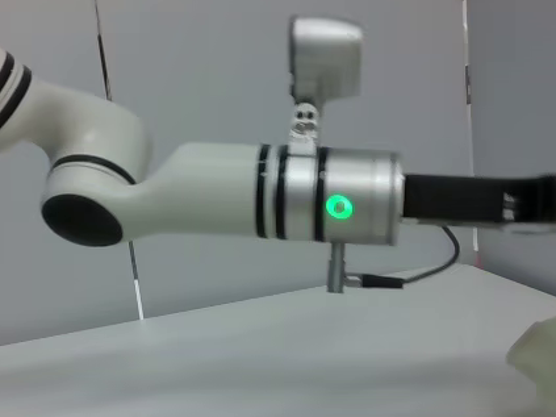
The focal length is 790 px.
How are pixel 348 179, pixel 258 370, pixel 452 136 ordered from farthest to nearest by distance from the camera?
pixel 452 136
pixel 258 370
pixel 348 179

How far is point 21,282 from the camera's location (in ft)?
2.71

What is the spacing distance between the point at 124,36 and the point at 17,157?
16.3 centimetres

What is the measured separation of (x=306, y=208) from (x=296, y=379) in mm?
243

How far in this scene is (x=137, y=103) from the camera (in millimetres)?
827

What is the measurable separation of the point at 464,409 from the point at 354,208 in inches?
8.10

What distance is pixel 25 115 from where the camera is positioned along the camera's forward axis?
48.3 centimetres

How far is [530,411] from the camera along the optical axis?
21.63 inches

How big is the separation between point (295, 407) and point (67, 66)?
1.393 feet

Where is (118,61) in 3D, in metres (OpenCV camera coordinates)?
(-0.162, -0.149, 0.814)

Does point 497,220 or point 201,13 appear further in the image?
point 201,13

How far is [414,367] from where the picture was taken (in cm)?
64.5

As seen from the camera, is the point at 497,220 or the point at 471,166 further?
the point at 471,166

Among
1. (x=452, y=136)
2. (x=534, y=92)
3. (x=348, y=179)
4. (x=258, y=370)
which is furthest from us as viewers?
(x=452, y=136)

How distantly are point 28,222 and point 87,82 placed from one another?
15.7 centimetres

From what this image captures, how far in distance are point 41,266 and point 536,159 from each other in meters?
0.52

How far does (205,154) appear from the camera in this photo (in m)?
0.46

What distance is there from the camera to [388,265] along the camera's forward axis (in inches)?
36.82

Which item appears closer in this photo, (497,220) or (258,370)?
(497,220)

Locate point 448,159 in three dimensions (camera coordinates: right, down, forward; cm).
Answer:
(19.6, -5.5, 92.8)

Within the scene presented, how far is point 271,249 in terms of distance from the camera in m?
0.89

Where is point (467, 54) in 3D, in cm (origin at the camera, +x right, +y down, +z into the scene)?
(21.0, -17.0, 90.7)

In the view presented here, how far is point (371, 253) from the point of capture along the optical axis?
92.9cm
